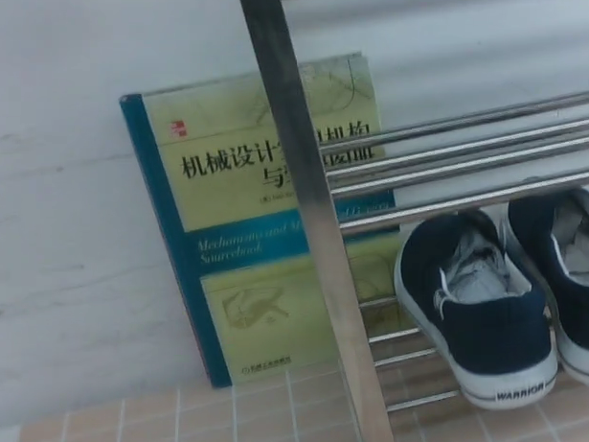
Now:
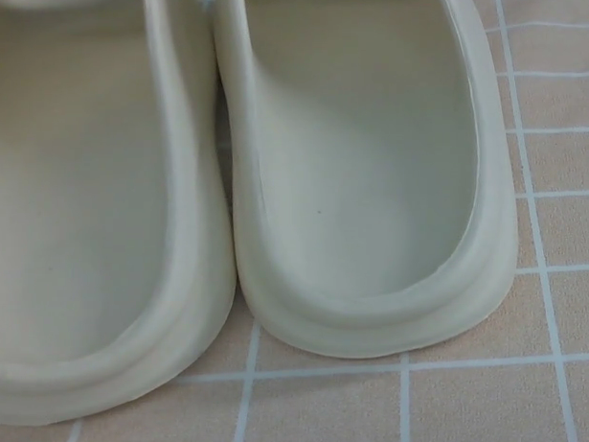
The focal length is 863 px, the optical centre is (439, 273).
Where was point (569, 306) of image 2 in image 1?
out of view
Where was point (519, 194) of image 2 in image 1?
out of view
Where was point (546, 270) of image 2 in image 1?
out of view
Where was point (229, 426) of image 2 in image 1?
out of view
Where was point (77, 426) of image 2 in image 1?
out of view
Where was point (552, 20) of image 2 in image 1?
out of view
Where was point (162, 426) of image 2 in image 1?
out of view
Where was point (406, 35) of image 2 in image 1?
out of view
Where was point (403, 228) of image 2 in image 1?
out of view
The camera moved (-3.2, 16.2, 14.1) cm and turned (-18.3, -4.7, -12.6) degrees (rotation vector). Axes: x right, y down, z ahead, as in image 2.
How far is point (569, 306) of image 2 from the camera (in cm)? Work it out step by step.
Same point in image 1: out of view, so can't triangulate
Depth by eye ≈ 28.6 cm
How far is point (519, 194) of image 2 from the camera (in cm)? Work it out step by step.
Same point in image 1: out of view, so can't triangulate
Depth by eye ≈ 32.6 cm
